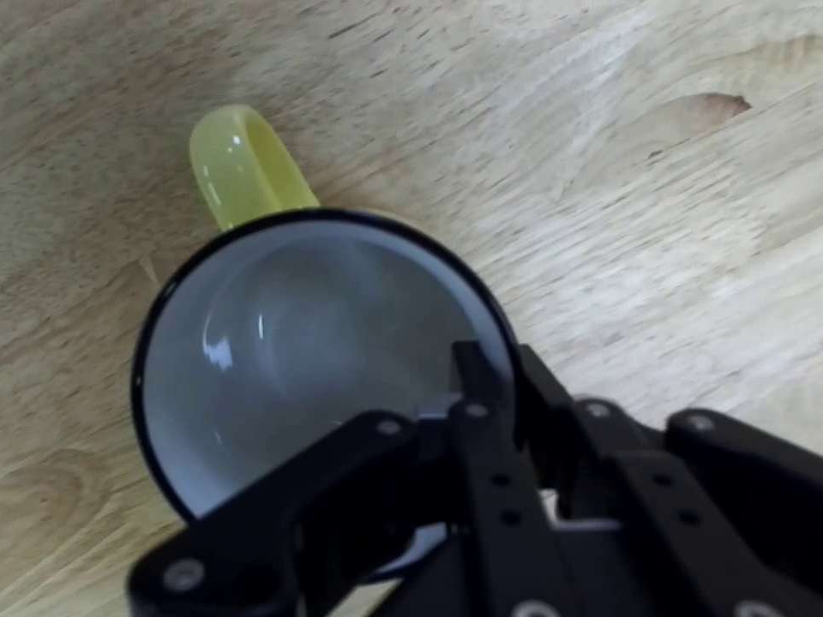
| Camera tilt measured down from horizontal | 83 degrees |
